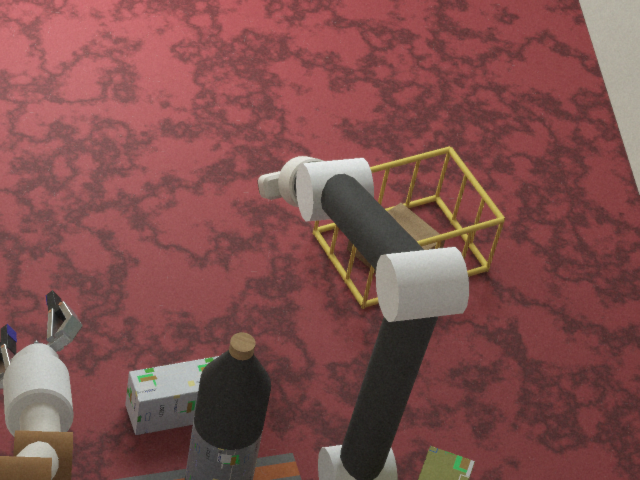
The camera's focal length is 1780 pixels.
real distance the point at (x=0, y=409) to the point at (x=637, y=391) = 0.91 meters.
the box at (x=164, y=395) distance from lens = 2.36 meters.
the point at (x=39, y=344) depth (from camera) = 1.95 meters.
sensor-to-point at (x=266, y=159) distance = 2.80 meters.
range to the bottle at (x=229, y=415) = 2.16 meters.
